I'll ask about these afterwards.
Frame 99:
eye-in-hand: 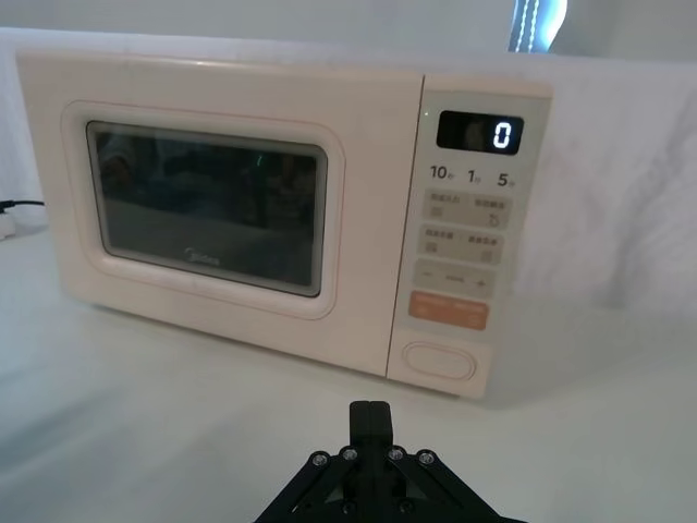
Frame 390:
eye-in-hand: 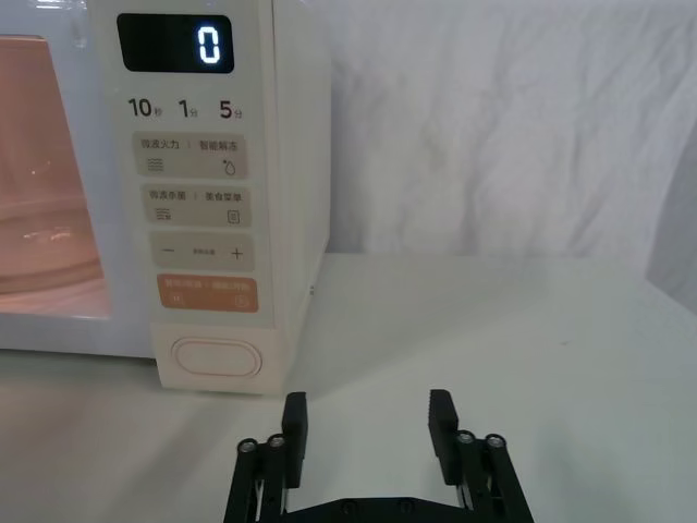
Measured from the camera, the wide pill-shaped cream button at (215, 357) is 26.9 cm away.
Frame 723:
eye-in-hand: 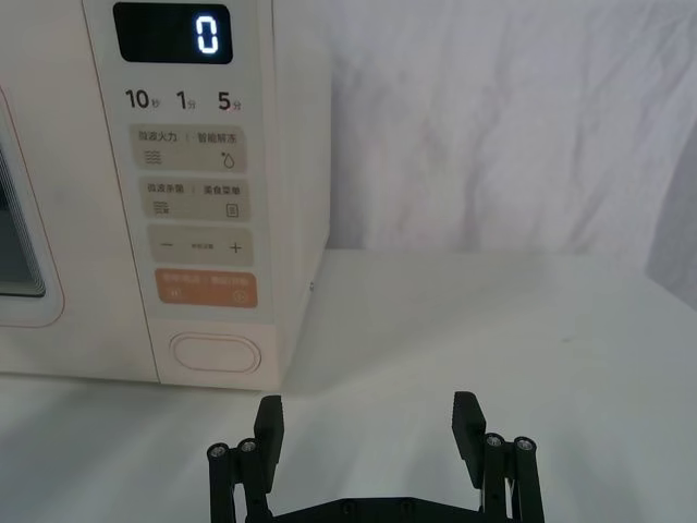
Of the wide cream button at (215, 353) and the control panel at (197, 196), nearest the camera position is the control panel.
